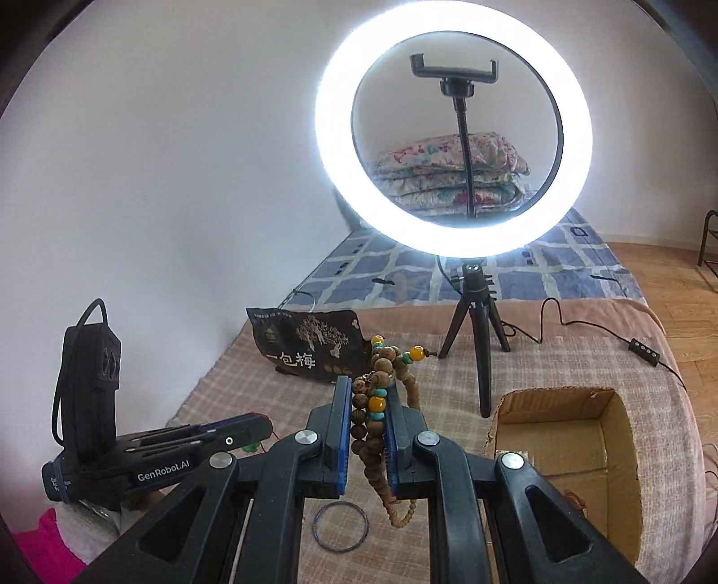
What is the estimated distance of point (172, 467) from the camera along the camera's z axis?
0.328 ft

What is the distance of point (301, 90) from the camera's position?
83.9 cm

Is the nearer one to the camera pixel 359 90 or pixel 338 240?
pixel 359 90

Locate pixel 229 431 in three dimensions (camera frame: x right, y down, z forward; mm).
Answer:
(-89, 81, 160)

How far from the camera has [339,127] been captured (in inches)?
7.86

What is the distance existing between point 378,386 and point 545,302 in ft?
1.681

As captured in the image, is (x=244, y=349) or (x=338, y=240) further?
(x=338, y=240)

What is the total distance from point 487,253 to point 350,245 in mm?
868

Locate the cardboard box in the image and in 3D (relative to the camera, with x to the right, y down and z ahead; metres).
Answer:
(566, 431), at (0.260, 0.152, 0.255)

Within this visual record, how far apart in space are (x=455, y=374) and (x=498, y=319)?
0.365 ft

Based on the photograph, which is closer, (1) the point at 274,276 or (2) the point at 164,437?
(2) the point at 164,437

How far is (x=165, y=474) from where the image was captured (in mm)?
96

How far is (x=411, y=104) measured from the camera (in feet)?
3.740

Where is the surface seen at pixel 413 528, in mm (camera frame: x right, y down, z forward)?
(58, 243, 236)

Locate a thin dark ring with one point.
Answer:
[340, 527]

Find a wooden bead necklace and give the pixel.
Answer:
(376, 454)

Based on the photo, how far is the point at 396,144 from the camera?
4.312 ft

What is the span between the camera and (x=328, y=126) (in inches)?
7.82

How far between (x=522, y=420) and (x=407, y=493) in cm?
31.6

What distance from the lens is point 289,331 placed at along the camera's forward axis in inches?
17.76
